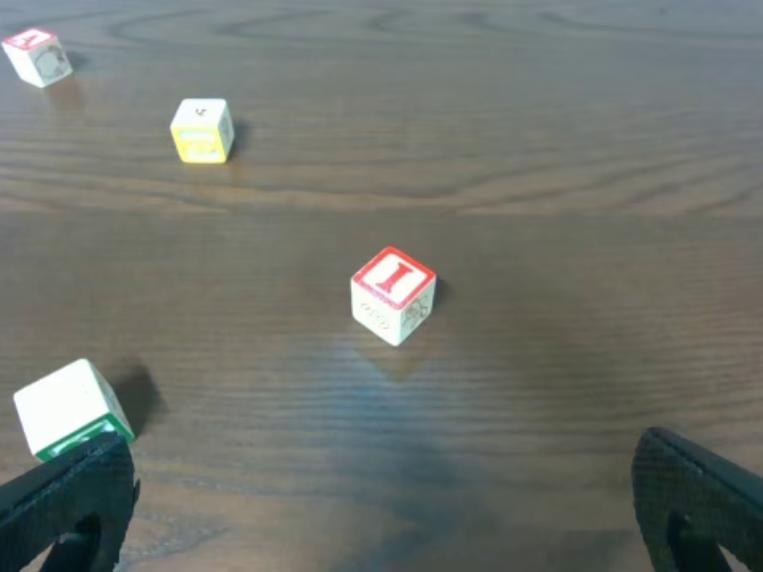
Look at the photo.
To slide the block at [201, 124] away from the cube at [391, 283], which way do I push it, left or right, from the camera's view? Left.
If the block at [201, 124] were shoved straight away from the cube at [391, 283], which way would it slide in the camera's view, left or right? Left.
